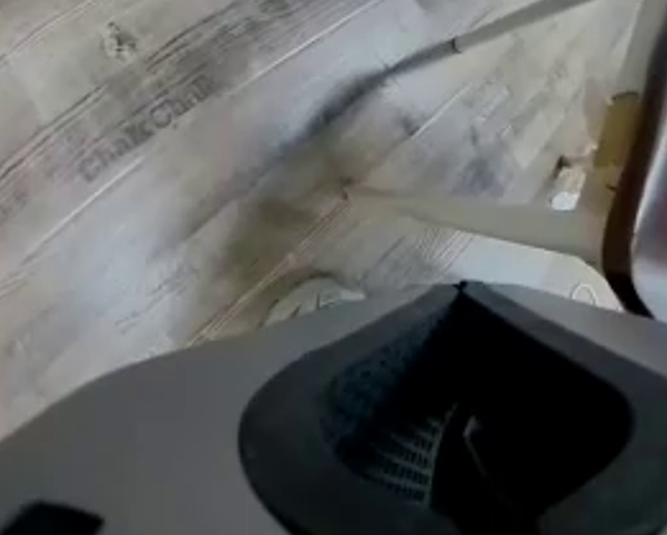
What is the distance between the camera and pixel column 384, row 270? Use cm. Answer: 58.0 centimetres.
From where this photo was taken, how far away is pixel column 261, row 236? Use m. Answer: 0.513 metres.
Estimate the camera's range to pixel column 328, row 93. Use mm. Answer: 488 millimetres.
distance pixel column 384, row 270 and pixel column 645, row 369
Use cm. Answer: 51.9 centimetres.
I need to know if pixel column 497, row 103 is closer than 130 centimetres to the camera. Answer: Yes.
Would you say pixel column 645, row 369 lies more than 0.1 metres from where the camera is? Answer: No.
